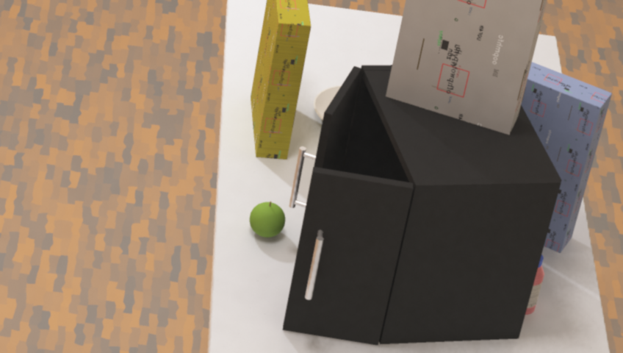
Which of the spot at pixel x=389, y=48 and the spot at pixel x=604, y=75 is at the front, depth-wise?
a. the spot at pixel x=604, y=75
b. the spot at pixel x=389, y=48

b. the spot at pixel x=389, y=48

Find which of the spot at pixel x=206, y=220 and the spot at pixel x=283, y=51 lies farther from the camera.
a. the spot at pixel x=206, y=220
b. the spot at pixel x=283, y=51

a. the spot at pixel x=206, y=220

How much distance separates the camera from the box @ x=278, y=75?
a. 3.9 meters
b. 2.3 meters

a. 3.9 meters

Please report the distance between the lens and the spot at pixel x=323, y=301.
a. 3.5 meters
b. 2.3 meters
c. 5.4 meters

a. 3.5 meters

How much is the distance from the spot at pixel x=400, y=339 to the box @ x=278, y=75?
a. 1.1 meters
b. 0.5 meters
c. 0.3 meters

b. 0.5 meters

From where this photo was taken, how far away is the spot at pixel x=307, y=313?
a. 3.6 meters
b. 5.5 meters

a. 3.6 meters

